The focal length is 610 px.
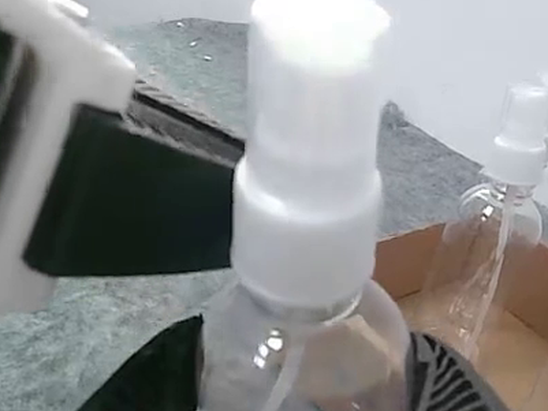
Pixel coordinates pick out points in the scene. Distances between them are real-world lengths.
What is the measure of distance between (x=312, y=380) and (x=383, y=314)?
0.062ft

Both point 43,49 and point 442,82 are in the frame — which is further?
point 442,82

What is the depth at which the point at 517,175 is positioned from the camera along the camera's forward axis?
313mm

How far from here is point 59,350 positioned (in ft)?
1.168

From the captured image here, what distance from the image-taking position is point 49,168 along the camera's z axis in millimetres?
91

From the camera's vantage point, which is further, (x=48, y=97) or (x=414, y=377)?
(x=414, y=377)

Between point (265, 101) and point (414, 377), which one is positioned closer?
point (265, 101)

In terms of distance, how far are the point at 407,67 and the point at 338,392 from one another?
0.613 m

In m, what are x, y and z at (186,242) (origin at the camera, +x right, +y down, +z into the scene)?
(-0.015, 0.006, 0.109)

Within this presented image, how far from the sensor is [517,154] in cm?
30.6

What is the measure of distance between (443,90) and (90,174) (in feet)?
1.953

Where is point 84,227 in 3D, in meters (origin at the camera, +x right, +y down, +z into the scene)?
(-0.029, 0.003, 0.096)

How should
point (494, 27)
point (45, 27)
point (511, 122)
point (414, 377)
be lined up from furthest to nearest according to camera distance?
point (494, 27) > point (511, 122) > point (414, 377) > point (45, 27)

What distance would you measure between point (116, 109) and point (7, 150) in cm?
1.6

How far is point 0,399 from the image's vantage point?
329mm

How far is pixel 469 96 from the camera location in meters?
0.615

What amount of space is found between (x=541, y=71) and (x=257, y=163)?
53.0cm

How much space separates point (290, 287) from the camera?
9.8 cm

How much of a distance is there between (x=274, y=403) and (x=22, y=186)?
5.4 cm

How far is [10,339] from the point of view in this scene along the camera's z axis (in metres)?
0.364

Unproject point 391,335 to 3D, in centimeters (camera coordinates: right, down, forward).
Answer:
(2.2, 2.4, 11.4)

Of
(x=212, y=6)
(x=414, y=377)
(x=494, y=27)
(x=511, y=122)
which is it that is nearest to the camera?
(x=414, y=377)

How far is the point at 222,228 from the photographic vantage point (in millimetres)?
111
